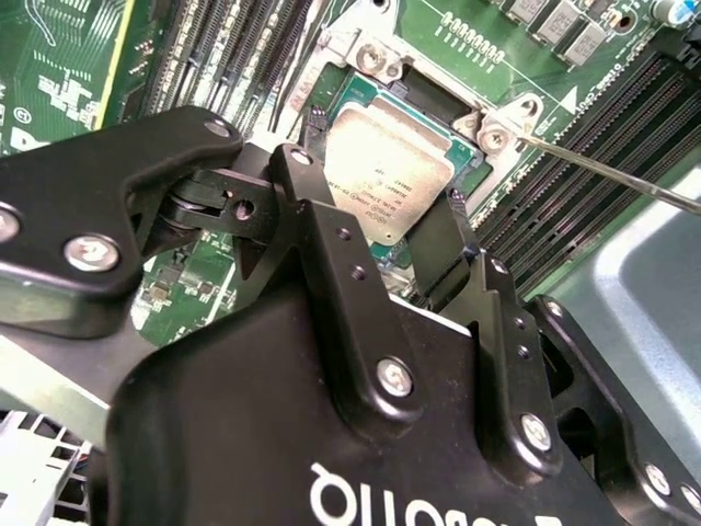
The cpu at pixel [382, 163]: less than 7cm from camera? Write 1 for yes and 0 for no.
0
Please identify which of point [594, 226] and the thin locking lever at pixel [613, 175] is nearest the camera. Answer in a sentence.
Looking at point [594, 226] and the thin locking lever at pixel [613, 175], the camera sits closer to the thin locking lever at pixel [613, 175].
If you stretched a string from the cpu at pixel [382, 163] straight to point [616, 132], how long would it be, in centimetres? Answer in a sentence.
The segment joining the cpu at pixel [382, 163] and point [616, 132] has a length of 7.5cm.
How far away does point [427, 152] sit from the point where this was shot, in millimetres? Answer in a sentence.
In camera coordinates, point [427, 152] has a depth of 134mm.
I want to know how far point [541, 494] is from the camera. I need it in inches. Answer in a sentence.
The camera sees point [541, 494] at a depth of 2.9in.
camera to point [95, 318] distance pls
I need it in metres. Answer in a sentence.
From where the picture was taken, point [95, 318] is about 0.063m away.
